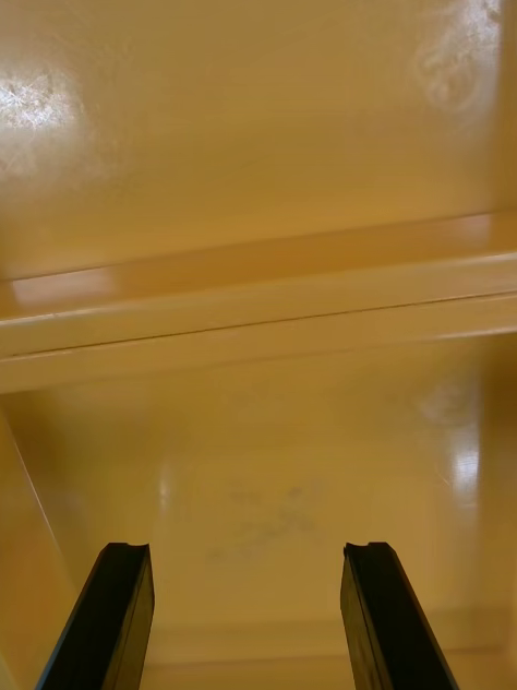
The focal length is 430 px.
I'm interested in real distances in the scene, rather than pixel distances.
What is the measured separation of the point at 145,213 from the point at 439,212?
14.0cm

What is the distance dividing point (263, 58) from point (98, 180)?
9.1 cm

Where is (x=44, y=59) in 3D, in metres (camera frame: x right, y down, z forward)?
(-0.093, -0.124, 0.183)

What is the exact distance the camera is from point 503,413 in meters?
0.243

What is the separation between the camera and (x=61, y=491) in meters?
0.266

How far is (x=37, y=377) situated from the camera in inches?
6.50

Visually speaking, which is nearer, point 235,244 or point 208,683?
point 235,244

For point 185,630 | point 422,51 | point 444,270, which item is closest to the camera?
point 444,270

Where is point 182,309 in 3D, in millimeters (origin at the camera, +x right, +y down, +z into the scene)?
(-27, -13, 155)

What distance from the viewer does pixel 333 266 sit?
0.159 metres

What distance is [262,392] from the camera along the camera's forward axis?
0.240 meters

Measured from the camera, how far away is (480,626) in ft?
0.996

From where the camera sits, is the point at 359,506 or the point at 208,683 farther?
the point at 208,683

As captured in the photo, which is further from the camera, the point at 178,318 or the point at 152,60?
the point at 152,60

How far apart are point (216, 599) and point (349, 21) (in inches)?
13.44

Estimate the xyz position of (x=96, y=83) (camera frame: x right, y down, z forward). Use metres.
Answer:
(-0.071, -0.115, 0.186)

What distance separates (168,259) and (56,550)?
215 mm

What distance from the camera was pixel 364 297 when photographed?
0.153m

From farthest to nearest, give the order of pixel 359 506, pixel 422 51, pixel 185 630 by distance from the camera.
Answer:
pixel 185 630 → pixel 359 506 → pixel 422 51

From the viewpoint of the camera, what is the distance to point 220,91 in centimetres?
18.7

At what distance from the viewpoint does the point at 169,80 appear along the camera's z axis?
0.607 ft

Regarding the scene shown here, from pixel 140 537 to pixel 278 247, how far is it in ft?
0.682

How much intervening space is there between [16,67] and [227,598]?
0.330 m
